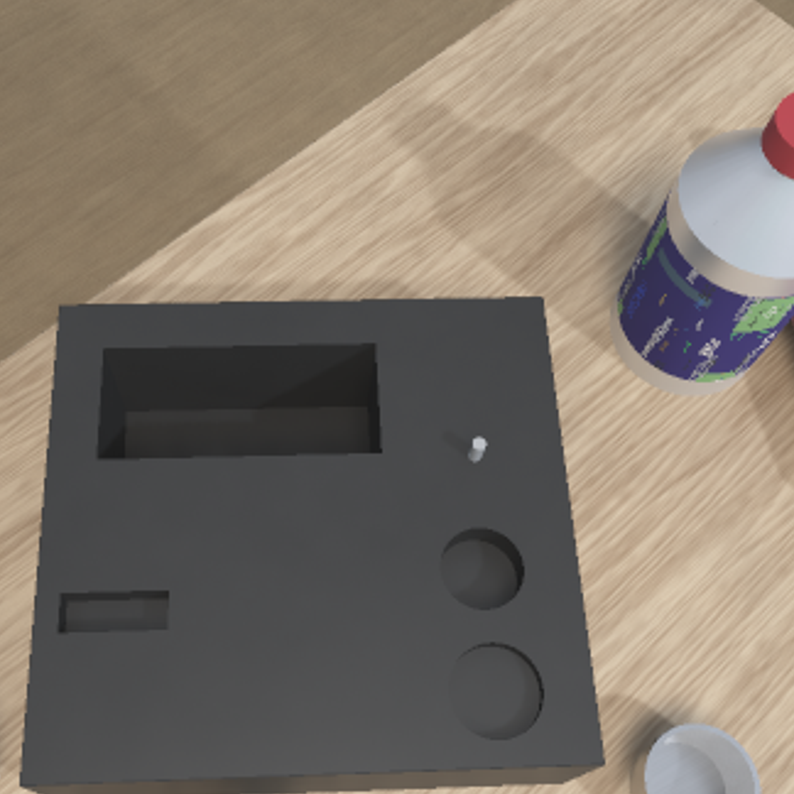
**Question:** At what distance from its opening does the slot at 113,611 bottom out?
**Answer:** 12 millimetres

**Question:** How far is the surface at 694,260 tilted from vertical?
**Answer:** 0 degrees

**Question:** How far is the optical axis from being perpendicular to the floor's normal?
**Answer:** 64 degrees

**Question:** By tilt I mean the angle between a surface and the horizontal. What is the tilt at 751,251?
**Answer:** 54 degrees

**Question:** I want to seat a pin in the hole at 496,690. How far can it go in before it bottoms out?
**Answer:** 6 millimetres

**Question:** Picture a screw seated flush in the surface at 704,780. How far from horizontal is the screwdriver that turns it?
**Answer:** 89 degrees

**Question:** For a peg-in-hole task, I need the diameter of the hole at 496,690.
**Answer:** 33 millimetres

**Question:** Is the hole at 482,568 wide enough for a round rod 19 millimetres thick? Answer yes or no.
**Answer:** Yes

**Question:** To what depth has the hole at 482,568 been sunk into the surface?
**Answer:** 15 millimetres

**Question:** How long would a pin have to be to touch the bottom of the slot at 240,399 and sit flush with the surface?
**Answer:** 59 millimetres

